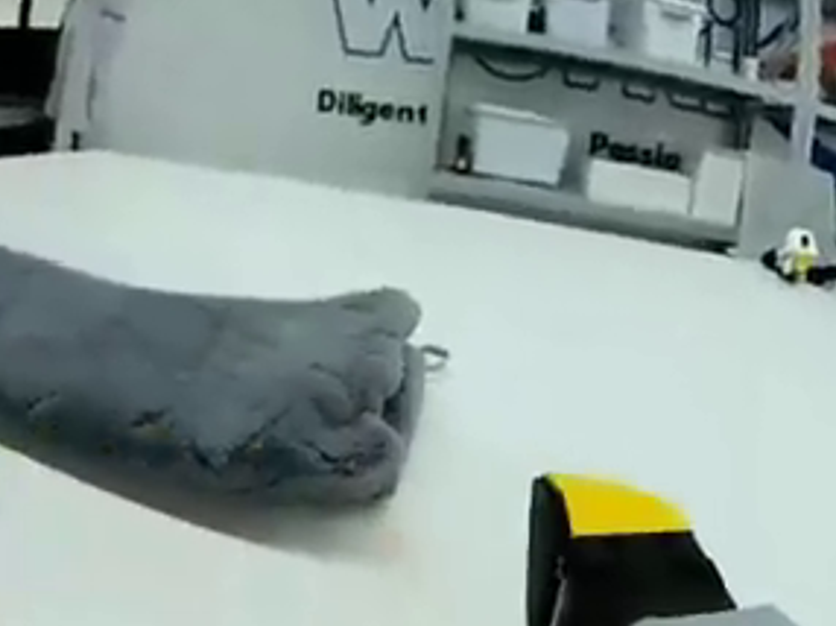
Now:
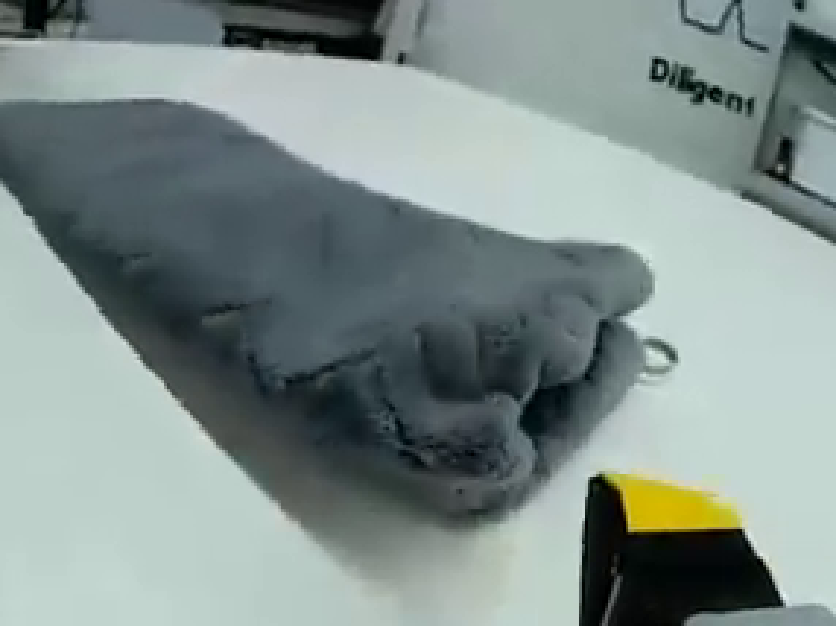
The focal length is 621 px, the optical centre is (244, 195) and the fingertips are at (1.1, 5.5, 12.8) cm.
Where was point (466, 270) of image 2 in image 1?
[307, 339]
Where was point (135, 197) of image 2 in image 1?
[0, 344]
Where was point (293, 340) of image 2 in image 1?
[216, 426]
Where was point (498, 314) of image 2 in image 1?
[343, 364]
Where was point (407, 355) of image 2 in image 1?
[305, 408]
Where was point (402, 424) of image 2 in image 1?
[323, 451]
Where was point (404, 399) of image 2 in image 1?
[314, 436]
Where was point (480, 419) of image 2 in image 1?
[366, 431]
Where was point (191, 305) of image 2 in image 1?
[111, 424]
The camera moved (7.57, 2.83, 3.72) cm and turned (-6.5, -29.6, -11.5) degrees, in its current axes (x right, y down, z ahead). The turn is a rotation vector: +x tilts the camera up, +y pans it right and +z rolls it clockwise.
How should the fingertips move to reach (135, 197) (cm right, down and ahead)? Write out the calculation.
Same point in image 1: (0, 344)
Lens distortion: too large to triangulate
Estimated depth ≈ 26.7 cm
Right of the camera = (x - centre x) * depth / focal length = (135 - 244) * 26.7 / 621 = -4.7 cm
Down from the camera = (y - centre y) * depth / focal length = (197 - 195) * 26.7 / 621 = 0.1 cm
Offset = (right, down, depth) - fingertips = (-4.7, 0.1, 26.7) - (1.1, 5.5, 12.8) = (-5.8, -5.4, 13.9) cm
Would the fingertips close on that exact spot? no
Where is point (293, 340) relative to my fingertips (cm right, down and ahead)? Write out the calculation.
Same point in image 1: (216, 426)
Lens distortion: small
With the camera's turn undone = (216, 426) rotated by (6.5, 29.6, 11.5) degrees = (508, 389)
Parallax in x = 508 - 293 = 215 px
Pixels from centre = 508 - 244 = 264 px
Depth = (focal length * move right - pixels from centre * move ahead) / parallax = (621 * 7.57 - 264 * 3.72) / 215 = (4700.97 - 982.08) / 215 = 3718.89 / 215 = 17.3 cm
Right of the camera = (x - centre x) * depth / focal length = (293 - 244) * 17.3 / 621 = 1.4 cm
Down from the camera = (y - centre y) * depth / focal length = (340 - 195) * 17.3 / 621 = 4.0 cm
Offset = (right, down, depth) - fingertips = (1.4, 4.0, 17.3) - (1.1, 5.5, 12.8) = (0.3, -1.5, 4.5) cm
Would the fingertips close on that exact spot? no
